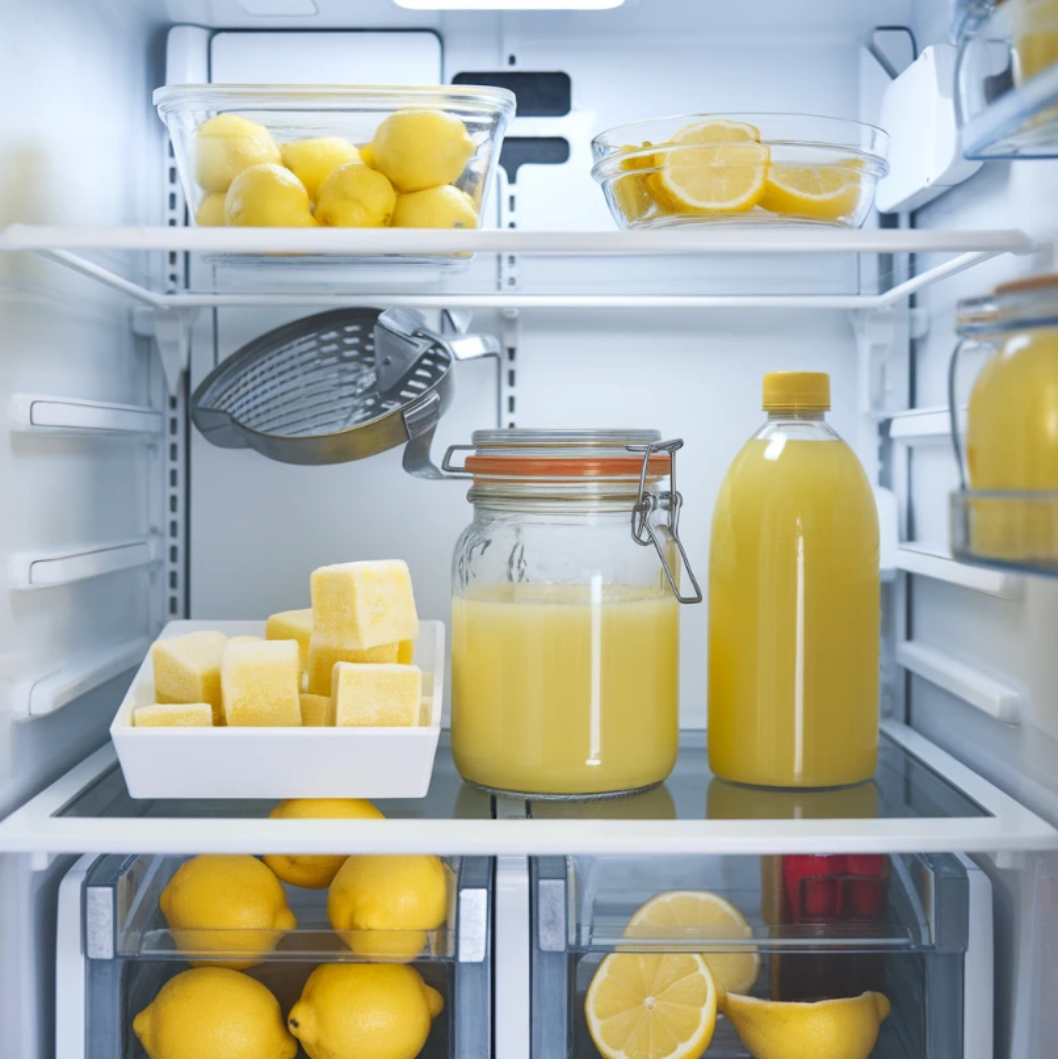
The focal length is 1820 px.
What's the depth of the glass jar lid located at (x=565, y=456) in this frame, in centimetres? Estimated at 94.2 cm.
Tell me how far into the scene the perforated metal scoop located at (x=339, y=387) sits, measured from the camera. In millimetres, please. That's 1092 mm.
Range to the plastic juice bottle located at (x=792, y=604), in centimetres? 96.7 cm or so.
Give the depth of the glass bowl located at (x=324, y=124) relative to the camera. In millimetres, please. About 981 mm from the camera.
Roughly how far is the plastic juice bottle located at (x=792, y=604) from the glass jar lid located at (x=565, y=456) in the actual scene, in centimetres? Somewhere around 14.6 cm.
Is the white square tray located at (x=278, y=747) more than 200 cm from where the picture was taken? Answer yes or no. No.
